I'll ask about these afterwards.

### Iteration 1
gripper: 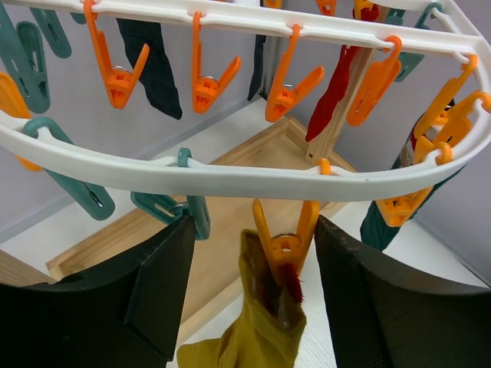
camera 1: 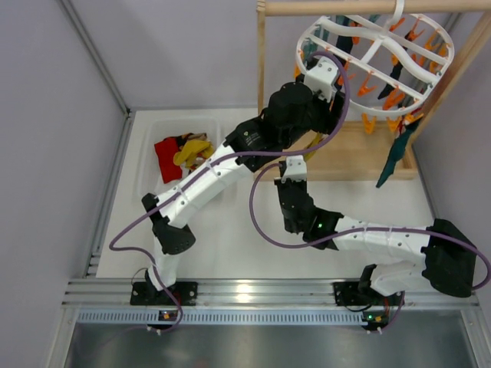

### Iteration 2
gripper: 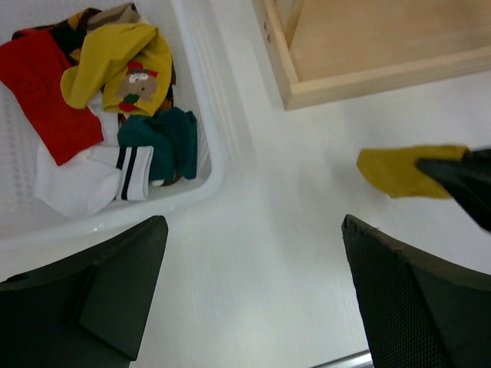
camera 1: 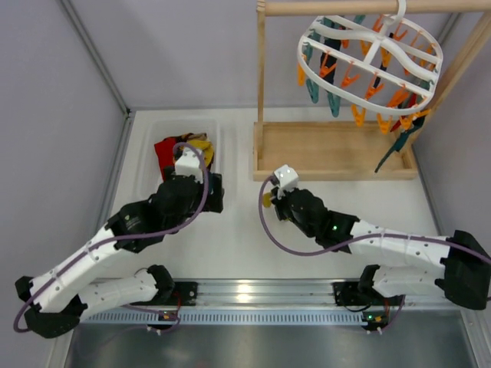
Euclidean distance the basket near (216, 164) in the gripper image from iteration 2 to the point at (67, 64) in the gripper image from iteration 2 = 246mm.
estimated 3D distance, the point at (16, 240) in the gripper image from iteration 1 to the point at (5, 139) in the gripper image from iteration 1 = 584mm.
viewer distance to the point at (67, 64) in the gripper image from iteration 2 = 380mm.
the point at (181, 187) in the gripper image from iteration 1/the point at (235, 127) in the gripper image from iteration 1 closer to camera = The point at (181, 187) in the gripper image from iteration 1.
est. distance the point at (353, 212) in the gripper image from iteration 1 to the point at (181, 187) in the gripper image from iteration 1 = 576mm.
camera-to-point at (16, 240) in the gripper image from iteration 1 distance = 565mm.
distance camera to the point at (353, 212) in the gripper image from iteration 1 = 631mm.
